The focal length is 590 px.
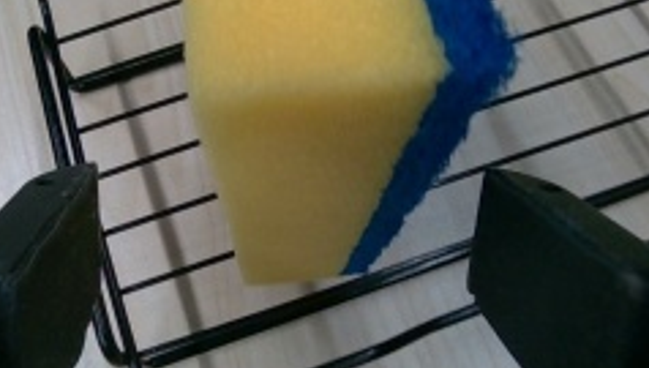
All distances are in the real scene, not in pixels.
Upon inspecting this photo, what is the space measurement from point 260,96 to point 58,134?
0.393ft

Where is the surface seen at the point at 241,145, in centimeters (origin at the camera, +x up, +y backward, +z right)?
(0.5, -7.1, -1.0)

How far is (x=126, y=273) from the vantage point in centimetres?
19.3

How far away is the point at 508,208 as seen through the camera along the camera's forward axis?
9.8 cm

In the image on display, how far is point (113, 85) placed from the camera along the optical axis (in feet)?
0.711

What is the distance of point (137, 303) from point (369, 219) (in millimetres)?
112

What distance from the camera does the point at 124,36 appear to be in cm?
22.5

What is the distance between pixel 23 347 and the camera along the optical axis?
66mm

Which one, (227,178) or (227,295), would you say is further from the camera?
(227,295)

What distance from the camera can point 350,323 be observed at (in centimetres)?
19.5

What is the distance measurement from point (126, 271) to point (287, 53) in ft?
0.499

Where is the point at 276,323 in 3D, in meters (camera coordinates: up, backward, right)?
(-0.044, -0.192, -0.016)

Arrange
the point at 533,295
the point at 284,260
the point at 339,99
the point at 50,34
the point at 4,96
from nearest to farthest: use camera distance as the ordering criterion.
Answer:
the point at 339,99
the point at 533,295
the point at 284,260
the point at 50,34
the point at 4,96

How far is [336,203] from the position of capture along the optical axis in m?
0.097

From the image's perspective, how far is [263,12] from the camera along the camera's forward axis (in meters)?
0.064

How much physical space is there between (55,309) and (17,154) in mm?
153

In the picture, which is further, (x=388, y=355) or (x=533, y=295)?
(x=388, y=355)

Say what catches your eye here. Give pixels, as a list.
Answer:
- black wire rack (121,323)
